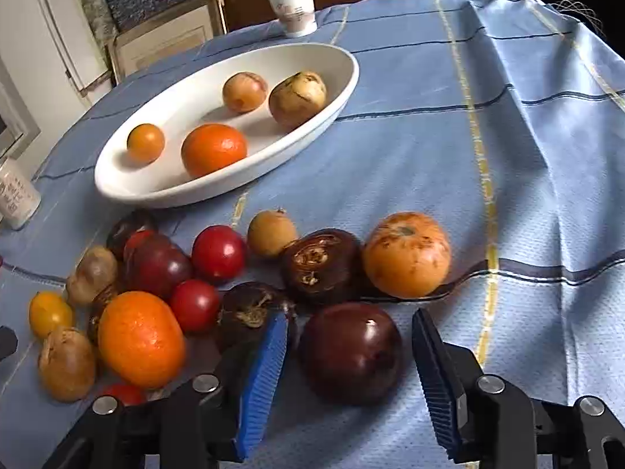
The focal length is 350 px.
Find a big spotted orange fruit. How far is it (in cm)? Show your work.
Position in the image: (408, 253)
Opposite edges: (361, 255), (451, 255)
Apparent span = 451 - 361 = 90 px
Actual span ~ 3.9 cm
Depth = focal length * actual span / apparent span = 350 * 3.9 / 90 = 15.2 cm
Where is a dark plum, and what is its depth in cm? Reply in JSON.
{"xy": [350, 353], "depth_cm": 11.4}
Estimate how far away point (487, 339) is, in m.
0.13
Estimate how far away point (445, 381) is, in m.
0.08
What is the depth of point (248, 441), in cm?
6.4
